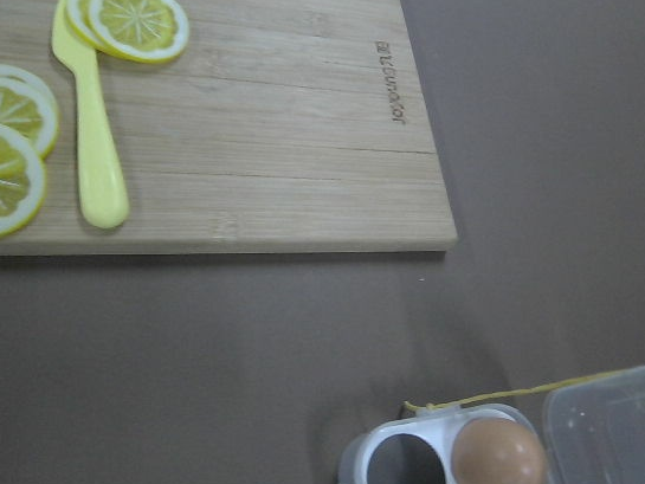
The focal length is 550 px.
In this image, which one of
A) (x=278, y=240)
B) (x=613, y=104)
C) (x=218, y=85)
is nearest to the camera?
(x=278, y=240)

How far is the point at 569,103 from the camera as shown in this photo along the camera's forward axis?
1.479ft

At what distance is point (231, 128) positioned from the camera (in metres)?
0.33

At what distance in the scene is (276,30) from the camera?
0.37m

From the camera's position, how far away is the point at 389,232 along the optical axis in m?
0.33

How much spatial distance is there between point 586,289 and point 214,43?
298 millimetres

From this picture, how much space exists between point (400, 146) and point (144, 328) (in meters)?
0.19

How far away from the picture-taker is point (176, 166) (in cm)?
30.6

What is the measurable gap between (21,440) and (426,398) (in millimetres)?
204

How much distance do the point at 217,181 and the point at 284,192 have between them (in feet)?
0.13

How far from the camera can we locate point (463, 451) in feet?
0.87

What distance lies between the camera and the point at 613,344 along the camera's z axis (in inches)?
14.40

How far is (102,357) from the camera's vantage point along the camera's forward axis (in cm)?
27.4

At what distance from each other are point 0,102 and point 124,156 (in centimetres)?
6.6

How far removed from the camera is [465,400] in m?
0.32

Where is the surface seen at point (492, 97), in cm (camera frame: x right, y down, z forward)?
(13.3, -11.3, 42.7)

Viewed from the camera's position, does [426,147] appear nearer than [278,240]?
No

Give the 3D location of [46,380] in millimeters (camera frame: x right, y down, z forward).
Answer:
(-130, 65, 263)

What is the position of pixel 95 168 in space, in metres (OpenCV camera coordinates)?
(-0.117, -0.038, 0.284)

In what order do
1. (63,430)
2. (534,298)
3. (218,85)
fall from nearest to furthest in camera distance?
(63,430) → (218,85) → (534,298)

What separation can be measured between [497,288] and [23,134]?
0.29 metres

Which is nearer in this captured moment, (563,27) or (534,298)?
(534,298)

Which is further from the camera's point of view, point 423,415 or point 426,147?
point 426,147
